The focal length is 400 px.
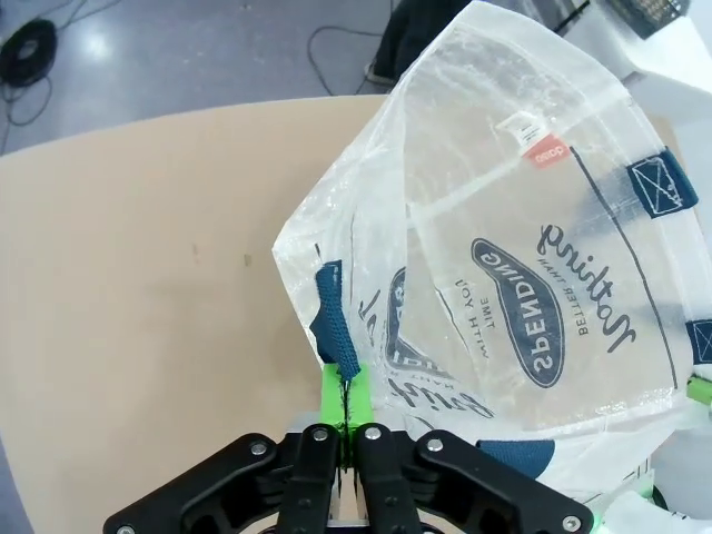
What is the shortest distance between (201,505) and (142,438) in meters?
0.379

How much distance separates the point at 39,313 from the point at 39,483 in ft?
0.703

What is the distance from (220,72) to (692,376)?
1625 millimetres

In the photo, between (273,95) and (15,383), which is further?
(273,95)

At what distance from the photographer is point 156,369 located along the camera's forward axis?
1.281 ft

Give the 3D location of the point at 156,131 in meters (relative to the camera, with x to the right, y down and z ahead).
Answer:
(-0.237, -0.167, 0.422)

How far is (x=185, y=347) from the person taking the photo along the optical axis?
1.312ft

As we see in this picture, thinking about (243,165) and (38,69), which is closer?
(243,165)

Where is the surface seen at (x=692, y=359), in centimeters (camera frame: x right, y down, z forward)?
(23.1, 6.0, 20.4)

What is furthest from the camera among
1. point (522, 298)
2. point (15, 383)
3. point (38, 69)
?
point (38, 69)

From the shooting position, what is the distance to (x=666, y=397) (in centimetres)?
22.7

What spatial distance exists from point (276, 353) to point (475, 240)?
23.7cm

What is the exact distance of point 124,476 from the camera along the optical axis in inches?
14.30

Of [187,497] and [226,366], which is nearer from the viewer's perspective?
[187,497]

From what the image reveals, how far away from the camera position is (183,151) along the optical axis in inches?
16.73

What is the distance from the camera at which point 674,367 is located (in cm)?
21.8

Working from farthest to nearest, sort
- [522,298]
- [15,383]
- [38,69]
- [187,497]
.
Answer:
1. [38,69]
2. [15,383]
3. [522,298]
4. [187,497]

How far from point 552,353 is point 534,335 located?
0.021 metres

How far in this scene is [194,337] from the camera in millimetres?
403

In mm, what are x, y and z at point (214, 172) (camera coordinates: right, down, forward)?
(-160, -112, 429)

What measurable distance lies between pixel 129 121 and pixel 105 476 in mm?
1357

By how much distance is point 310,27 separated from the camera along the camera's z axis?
1.467 meters

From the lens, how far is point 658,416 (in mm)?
230
